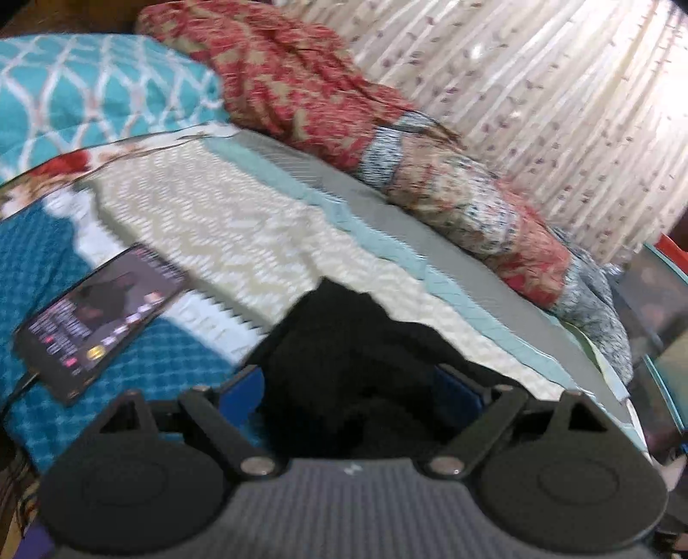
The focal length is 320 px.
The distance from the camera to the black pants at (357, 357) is 9 inches.
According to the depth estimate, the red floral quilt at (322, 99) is 26 inches from the camera.
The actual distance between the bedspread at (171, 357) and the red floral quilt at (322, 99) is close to 27 inches.
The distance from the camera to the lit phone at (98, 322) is 7 inches.
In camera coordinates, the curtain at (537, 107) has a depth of 41 inches.
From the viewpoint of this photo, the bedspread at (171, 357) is 8 inches away.
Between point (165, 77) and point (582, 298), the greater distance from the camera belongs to point (582, 298).
